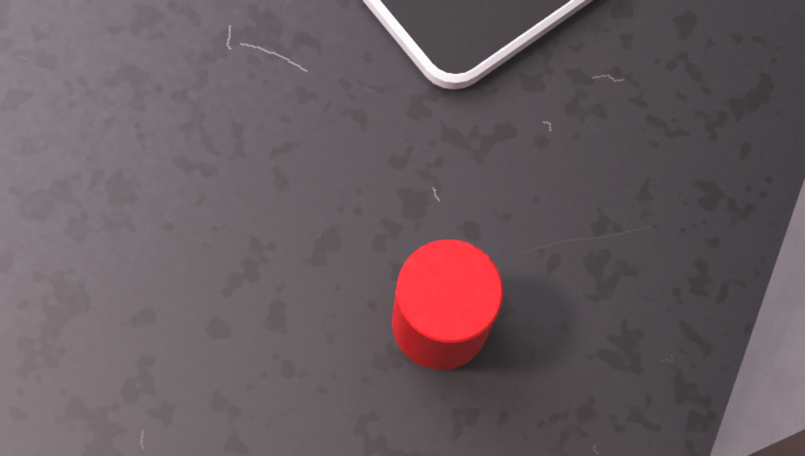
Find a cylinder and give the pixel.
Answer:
[445,303]

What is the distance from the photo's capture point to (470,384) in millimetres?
368

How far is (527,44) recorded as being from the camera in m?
0.40

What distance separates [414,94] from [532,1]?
0.05 m

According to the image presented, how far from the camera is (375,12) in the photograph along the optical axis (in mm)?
398

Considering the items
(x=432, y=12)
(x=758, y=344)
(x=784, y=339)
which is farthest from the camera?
(x=432, y=12)

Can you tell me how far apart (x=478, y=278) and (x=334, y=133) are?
7.6 cm

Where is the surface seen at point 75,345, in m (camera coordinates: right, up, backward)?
(-0.092, -0.033, -0.366)

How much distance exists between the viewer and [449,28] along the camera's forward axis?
1.286 ft

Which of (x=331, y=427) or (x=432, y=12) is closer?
(x=331, y=427)

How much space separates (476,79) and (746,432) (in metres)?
0.13

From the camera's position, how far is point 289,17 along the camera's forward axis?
1.312 ft

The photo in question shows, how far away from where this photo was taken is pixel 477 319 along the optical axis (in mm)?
336

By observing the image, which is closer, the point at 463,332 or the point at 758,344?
the point at 463,332

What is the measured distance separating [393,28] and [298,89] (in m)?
0.03

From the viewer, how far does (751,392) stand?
0.35 meters

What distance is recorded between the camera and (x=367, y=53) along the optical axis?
397 mm

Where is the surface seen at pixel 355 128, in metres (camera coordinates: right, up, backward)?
(-0.014, 0.030, -0.390)
